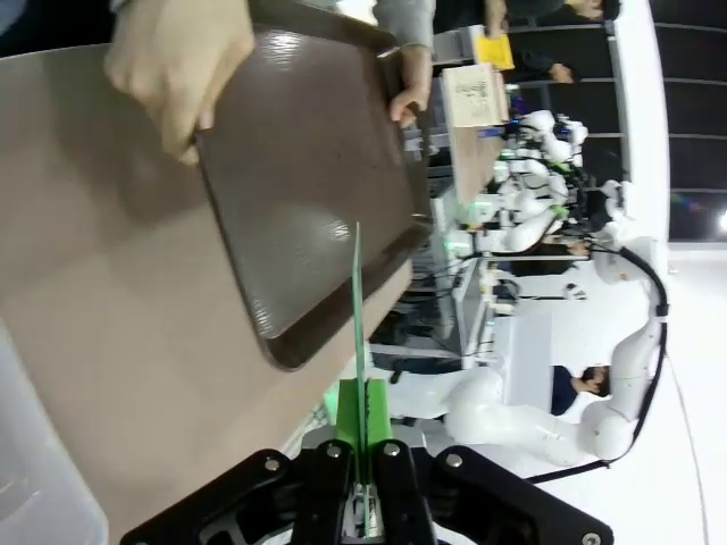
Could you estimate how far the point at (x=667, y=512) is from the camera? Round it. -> 1.84 meters
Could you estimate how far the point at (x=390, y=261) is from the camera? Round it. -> 0.49 meters
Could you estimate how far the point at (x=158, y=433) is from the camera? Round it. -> 0.40 meters
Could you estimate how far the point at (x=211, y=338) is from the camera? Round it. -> 0.48 meters
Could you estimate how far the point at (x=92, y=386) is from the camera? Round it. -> 0.33 meters
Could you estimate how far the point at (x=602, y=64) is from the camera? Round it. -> 4.07 meters
